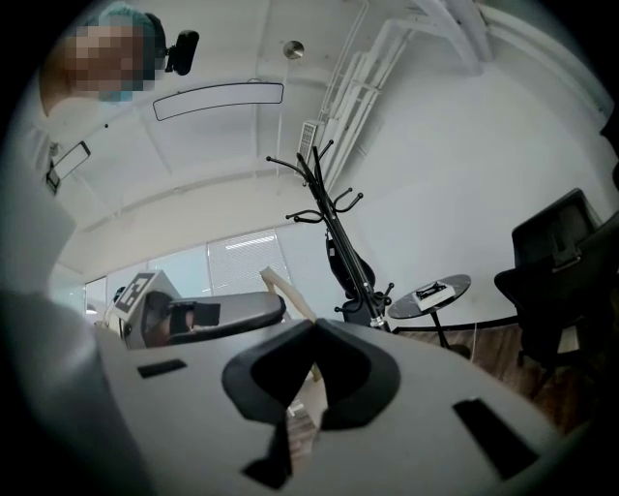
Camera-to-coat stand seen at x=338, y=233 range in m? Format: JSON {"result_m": 0.49}
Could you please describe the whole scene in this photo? This is a wide, fisheye-style view of an indoor room with pale walls, pipes near the ceiling and light panels overhead. A black coat stand is near the middle, with a small round table and a black office chair to its right. A person whose face is pixelated is at the top left, and dark gripper parts are in the foreground.
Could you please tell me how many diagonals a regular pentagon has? A regular pentagon has five diagonals.
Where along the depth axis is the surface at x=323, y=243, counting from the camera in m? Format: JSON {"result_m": 2.36}
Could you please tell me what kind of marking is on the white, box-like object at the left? A black-and-white blocky square pattern
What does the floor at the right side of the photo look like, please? Brown, wood-look flooring
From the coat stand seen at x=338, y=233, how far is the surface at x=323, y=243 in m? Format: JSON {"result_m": 1.88}
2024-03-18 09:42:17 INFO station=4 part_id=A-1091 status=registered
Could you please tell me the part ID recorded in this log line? A-1091
